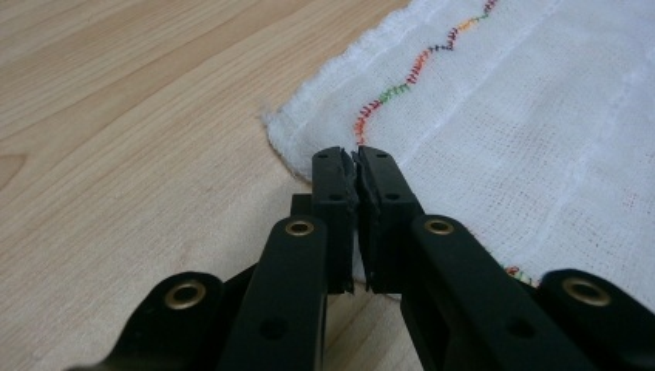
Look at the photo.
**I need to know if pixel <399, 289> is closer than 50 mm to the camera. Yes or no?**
no

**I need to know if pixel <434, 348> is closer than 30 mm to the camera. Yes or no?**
no

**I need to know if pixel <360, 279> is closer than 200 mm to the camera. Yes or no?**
yes

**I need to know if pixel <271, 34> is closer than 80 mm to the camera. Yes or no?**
no

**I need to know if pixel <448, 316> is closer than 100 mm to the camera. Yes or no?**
yes

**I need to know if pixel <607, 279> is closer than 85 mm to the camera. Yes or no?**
no

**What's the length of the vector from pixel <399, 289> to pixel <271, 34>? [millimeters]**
117 mm

